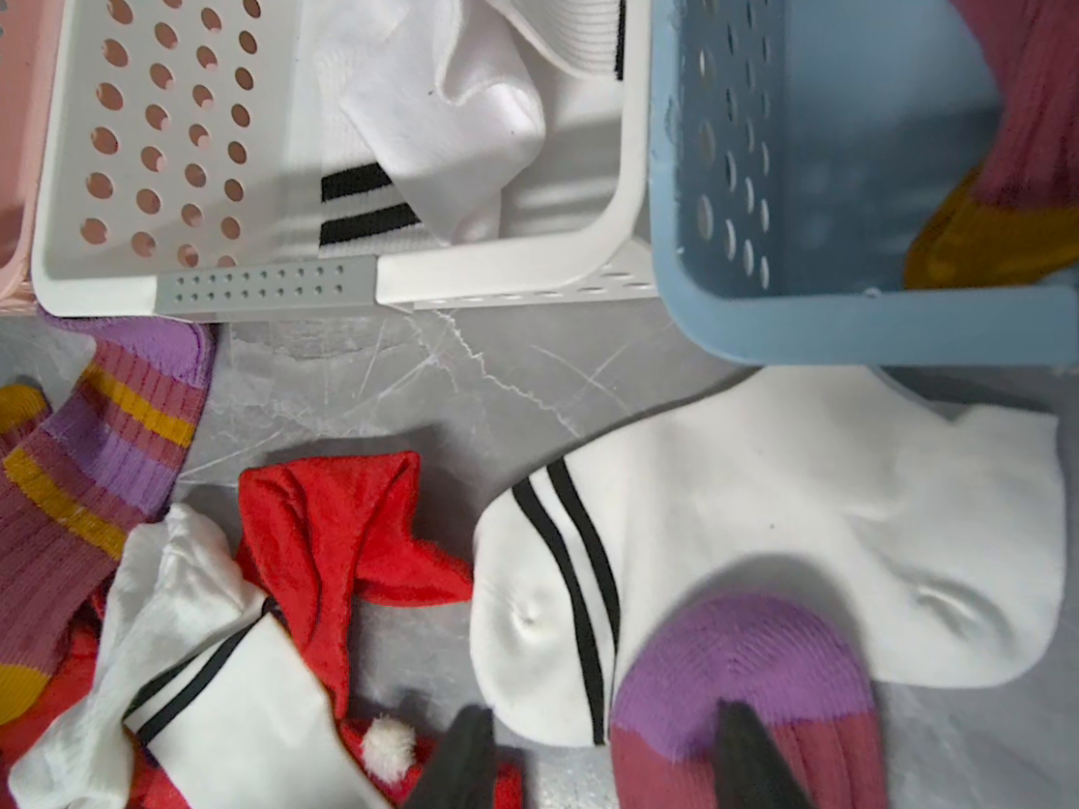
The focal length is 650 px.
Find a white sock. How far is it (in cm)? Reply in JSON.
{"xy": [803, 487], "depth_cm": 18.3}
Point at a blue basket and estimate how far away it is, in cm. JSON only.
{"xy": [823, 84], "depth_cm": 19.3}
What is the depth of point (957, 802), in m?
0.163
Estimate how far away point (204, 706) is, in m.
0.250
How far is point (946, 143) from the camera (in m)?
0.178
